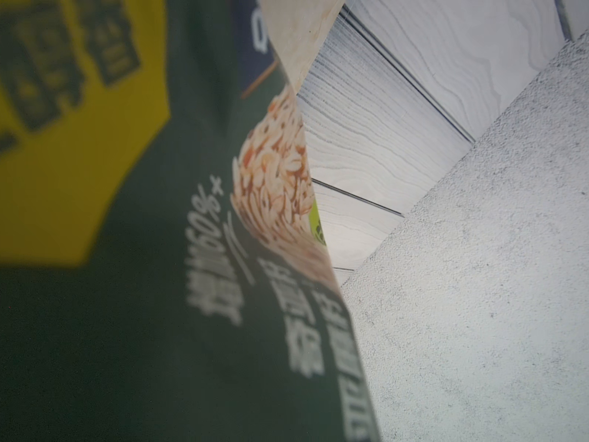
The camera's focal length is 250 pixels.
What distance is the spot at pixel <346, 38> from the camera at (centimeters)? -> 35.9 cm
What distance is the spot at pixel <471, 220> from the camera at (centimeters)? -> 41.9 cm
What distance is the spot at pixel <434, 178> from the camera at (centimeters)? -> 42.8 cm
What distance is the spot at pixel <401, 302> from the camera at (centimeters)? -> 49.0 cm
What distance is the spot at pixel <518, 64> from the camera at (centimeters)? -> 35.8 cm
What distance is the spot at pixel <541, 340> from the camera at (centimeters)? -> 39.9 cm
